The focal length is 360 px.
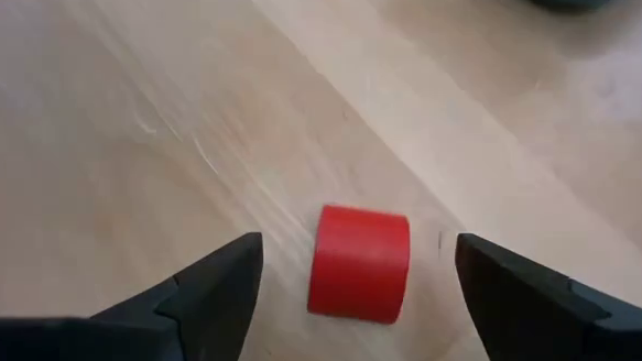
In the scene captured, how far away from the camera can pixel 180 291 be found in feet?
0.22

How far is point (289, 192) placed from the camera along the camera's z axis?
0.14 meters

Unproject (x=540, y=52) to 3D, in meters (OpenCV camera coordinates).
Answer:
(0.105, -0.061, 0.168)

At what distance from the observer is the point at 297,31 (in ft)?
0.57

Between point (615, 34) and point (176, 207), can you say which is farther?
point (615, 34)

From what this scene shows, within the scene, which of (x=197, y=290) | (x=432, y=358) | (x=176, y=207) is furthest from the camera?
(x=176, y=207)

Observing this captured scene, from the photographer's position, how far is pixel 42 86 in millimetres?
160

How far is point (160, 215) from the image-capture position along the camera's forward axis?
0.14 metres

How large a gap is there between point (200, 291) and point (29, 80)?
0.16 meters

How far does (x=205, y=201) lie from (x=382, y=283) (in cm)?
7.4

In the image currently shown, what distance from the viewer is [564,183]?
14.1cm

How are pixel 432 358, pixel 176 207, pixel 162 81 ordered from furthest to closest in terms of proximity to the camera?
pixel 162 81
pixel 176 207
pixel 432 358

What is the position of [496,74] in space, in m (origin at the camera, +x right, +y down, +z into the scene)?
(0.081, -0.049, 0.163)

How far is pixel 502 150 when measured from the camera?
0.15 meters

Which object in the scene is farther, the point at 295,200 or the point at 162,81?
the point at 162,81

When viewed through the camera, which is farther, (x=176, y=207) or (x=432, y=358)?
(x=176, y=207)

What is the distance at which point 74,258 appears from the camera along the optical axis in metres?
0.13

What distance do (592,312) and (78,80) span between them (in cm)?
19.9

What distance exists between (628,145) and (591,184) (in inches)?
1.08

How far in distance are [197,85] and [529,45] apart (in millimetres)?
158

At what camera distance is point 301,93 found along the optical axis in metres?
0.16

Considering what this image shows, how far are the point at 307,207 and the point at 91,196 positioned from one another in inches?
3.35

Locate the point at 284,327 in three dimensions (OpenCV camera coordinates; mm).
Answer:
(-12, 50, 120)
